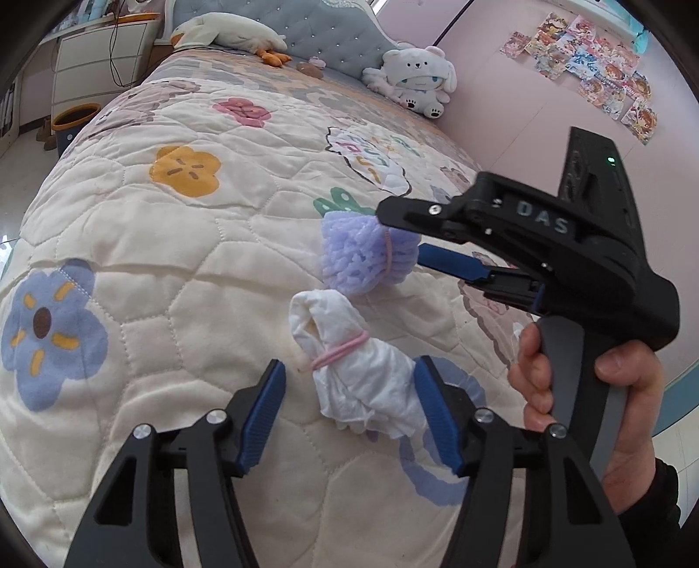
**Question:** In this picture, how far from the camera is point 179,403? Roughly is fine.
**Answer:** About 9 centimeters.

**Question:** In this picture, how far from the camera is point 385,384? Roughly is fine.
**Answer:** About 11 centimeters.

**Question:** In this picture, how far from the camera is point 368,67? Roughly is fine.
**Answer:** About 144 centimeters.

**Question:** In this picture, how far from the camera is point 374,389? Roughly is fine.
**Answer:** About 11 centimeters.

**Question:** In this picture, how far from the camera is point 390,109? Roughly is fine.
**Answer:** About 120 centimeters.

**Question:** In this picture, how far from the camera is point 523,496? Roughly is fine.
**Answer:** About 14 centimeters.

